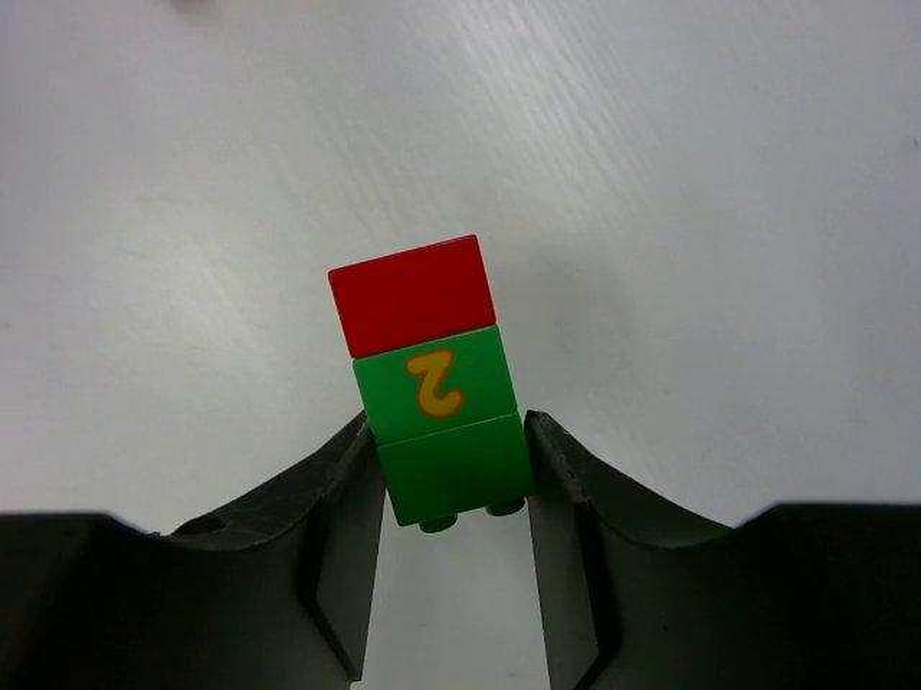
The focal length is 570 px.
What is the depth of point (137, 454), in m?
0.20
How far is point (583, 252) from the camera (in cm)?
18.1
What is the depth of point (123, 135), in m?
0.19
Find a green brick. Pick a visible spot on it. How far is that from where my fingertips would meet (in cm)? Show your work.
Where the fingertips would meet: pixel (455, 422), depth ≈ 14.9 cm
Green brick: pixel (478, 373), depth ≈ 12.0 cm
Ahead = object depth − fingertip depth = 12.0 − 14.9 = -2.9 cm
Right of the fingertips ≈ 0.5 cm
Down from the fingertips ≈ -1.4 cm
Straight-line distance = √(ahead² + right² + down²) = √((-2.9)² + 0.5² + (-1.4)²) = 3.3 cm
